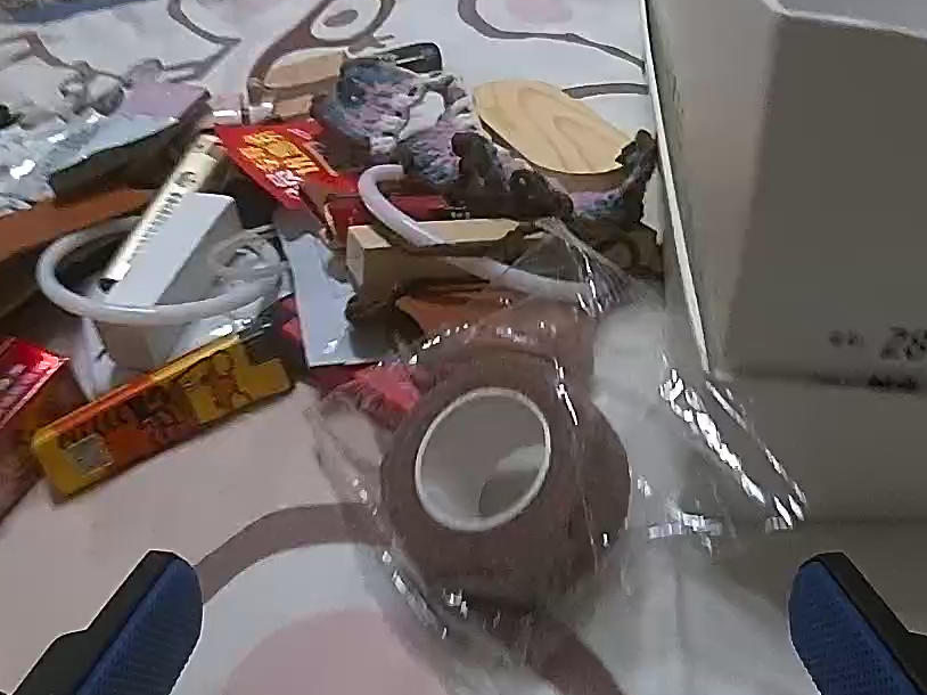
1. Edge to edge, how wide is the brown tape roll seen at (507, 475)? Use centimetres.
4.6 cm
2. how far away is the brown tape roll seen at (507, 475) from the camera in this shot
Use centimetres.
12.7 cm.
